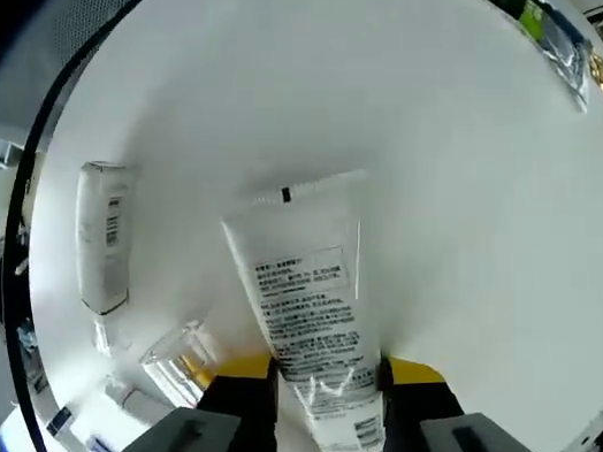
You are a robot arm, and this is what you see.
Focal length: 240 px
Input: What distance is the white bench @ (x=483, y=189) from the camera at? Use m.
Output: 0.089 metres
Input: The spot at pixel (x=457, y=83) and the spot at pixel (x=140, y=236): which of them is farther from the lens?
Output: the spot at pixel (x=140, y=236)
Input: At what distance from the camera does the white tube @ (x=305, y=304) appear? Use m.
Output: 0.086 metres
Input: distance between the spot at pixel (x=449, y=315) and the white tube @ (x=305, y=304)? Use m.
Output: 0.076 metres
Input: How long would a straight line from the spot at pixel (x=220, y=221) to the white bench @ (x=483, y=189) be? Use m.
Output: 0.123 metres
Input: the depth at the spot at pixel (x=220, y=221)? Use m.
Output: 0.107 metres
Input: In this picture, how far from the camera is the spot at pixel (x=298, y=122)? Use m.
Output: 0.096 metres
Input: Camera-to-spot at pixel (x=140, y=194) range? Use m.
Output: 0.110 metres
